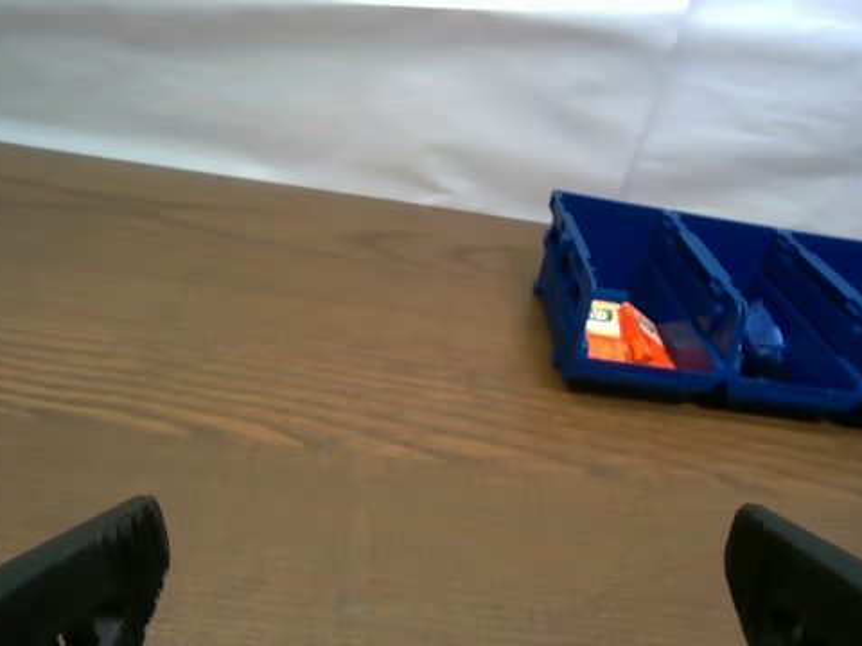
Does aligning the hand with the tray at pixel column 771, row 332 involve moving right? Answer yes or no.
Yes
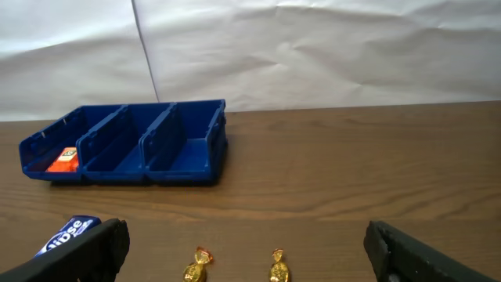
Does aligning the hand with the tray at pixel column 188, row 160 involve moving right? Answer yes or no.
No
